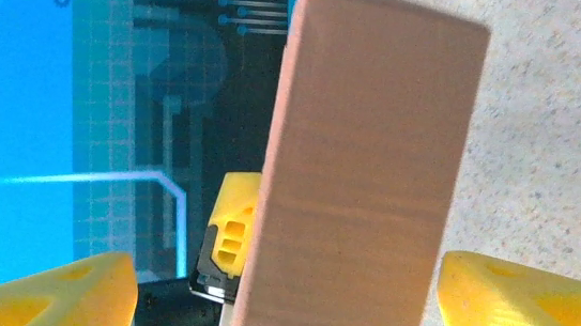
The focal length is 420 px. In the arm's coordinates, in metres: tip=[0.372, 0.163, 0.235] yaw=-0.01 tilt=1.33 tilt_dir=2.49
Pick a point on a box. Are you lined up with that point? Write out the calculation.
Box: at (375, 165)
Going straight down, the gripper lands at: (286, 271)
Offset right in the image ~ 0.014 m
Offset up in the image ~ 0.023 m
Image right, in the arm's axes = (cos(yaw), sin(yaw)) = (cos(-0.01), sin(-0.01)) = (1.000, -0.010)
Image up, in the arm's axes = (-sin(yaw), cos(yaw)) = (0.010, 1.000)
Move = offset right * image right + offset up * image up = 0.014 * (1.000, -0.010) + 0.023 * (0.010, 1.000) = (0.014, 0.023) m
Goal = tip + move = (0.372, 0.163) + (0.014, 0.023) = (0.386, 0.186) m
Length of the move = sqrt(0.014**2 + 0.023**2) = 0.027 m
Lined up (within 0.02 m)? 0.027 >= 0.02, so no
